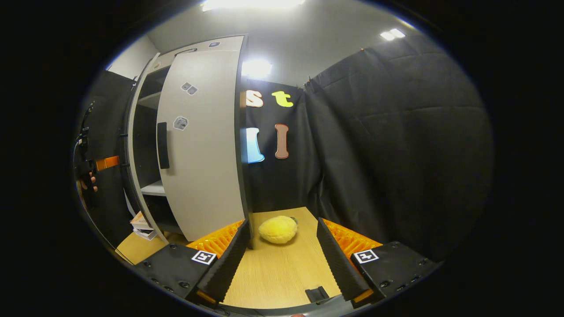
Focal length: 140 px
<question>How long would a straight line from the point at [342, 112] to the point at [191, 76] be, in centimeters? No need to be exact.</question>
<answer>approx. 98 centimeters</answer>
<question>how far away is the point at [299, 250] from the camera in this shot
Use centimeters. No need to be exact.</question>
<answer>approx. 55 centimeters</answer>
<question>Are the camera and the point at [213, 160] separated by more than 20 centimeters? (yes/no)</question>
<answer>yes</answer>
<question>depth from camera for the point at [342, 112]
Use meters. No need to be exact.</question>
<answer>approx. 0.93 meters</answer>
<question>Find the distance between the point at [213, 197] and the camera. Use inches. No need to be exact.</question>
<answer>approx. 16 inches</answer>
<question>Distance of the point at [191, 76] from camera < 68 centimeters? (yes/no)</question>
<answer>yes</answer>
